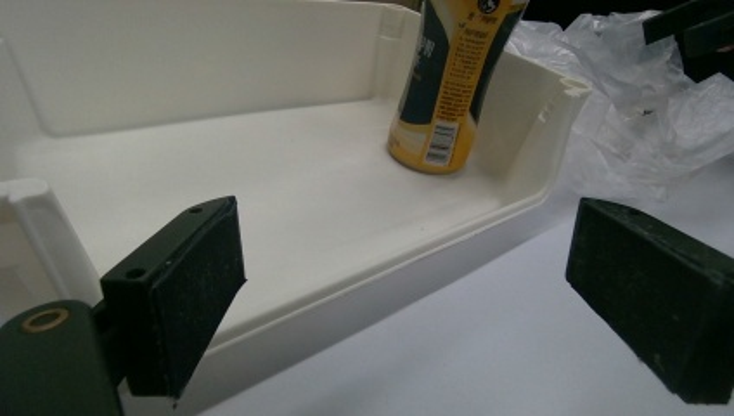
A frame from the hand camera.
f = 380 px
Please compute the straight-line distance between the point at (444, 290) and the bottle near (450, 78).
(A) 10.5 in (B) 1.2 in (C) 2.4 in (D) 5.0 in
D
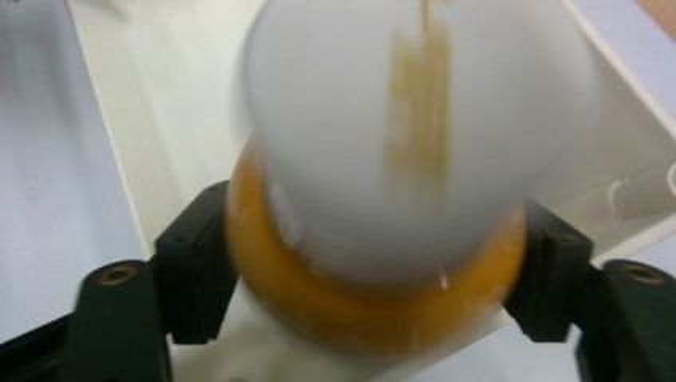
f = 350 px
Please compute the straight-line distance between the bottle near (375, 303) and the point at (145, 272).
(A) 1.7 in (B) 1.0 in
A
